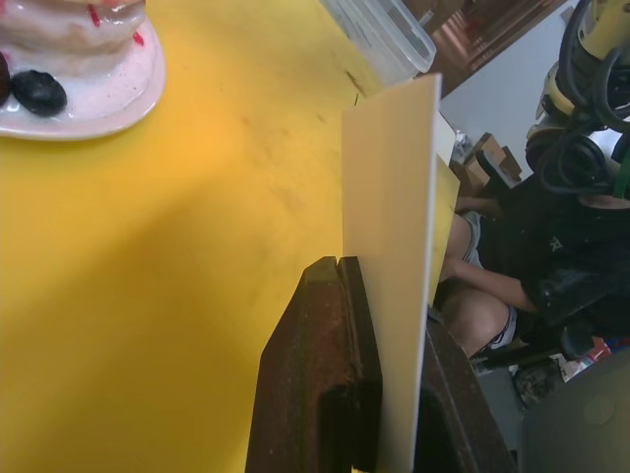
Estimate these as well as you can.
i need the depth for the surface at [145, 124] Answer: 6.4 in
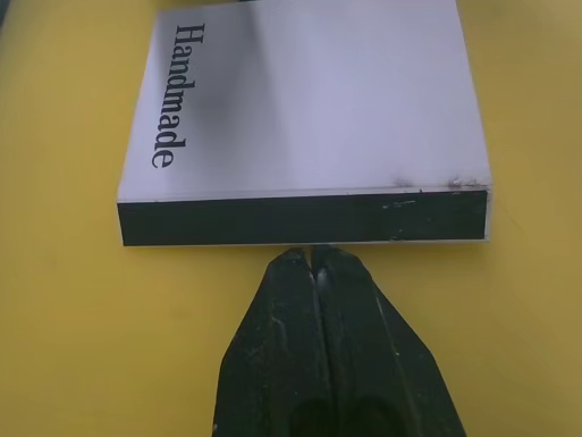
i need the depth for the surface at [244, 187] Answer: 4.0 in
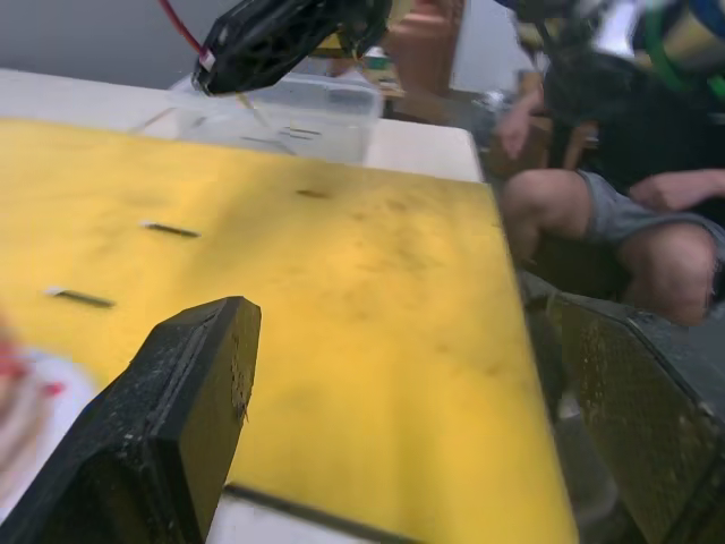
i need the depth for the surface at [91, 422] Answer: 2.3 in
